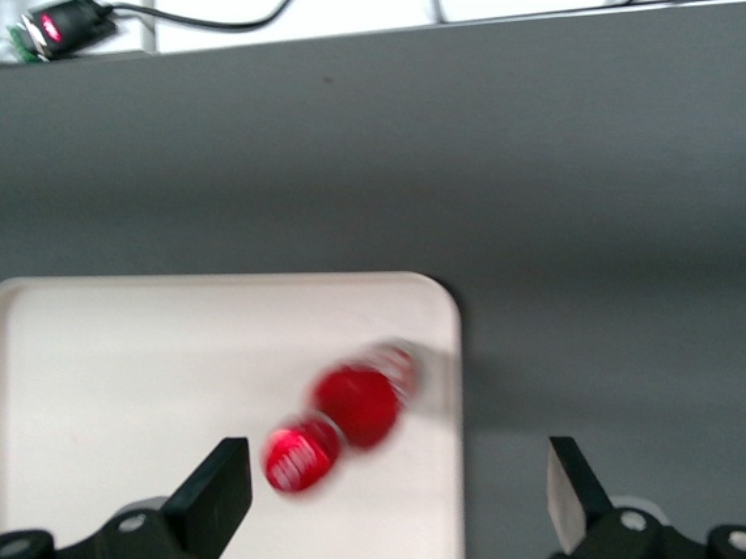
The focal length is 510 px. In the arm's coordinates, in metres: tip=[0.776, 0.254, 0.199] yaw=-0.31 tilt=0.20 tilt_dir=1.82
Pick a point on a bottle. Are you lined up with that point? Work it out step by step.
Bottle: pixel (356, 401)
Spot straight below the gripper: (446, 360)
Error right in the image ≈ -0.033 m
Error up in the image ≈ -0.003 m
Image right, in the arm's axes = (cos(yaw), sin(yaw)) = (cos(-0.31), sin(-0.31)) = (0.952, -0.305)
Image up, in the arm's axes = (-sin(yaw), cos(yaw)) = (0.305, 0.952)
Move = error right × image right + error up × image up = -0.033 × (0.952, -0.305) + (-0.003) × (0.305, 0.952) = (-0.032, 0.007) m
New position = tip + move = (0.776, 0.254) + (-0.032, 0.007) = (0.744, 0.261) m
Length of the move = √((-0.032)² + 0.007²) = 0.033 m
Lined up (within 0.02 m)? 0.033 ≥ 0.02, so no
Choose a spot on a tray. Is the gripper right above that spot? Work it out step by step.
Tray: pixel (128, 375)
Spot straight below the gripper: (446, 360)
Error right in the image ≈ -0.248 m
Error up in the image ≈ -0.010 m
Image right, in the arm's axes = (cos(yaw), sin(yaw)) = (cos(-0.31), sin(-0.31)) = (0.952, -0.305)
Image up, in the arm's axes = (-sin(yaw), cos(yaw)) = (0.305, 0.952)
Move = error right × image right + error up × image up = -0.248 × (0.952, -0.305) + (-0.010) × (0.305, 0.952) = (-0.239, 0.066) m
New position = tip + move = (0.776, 0.254) + (-0.239, 0.066) = (0.537, 0.320) m
Length of the move = √((-0.239)² + 0.066²) = 0.248 m
Lined up (within 0.02 m)? 0.248 ≥ 0.02, so no
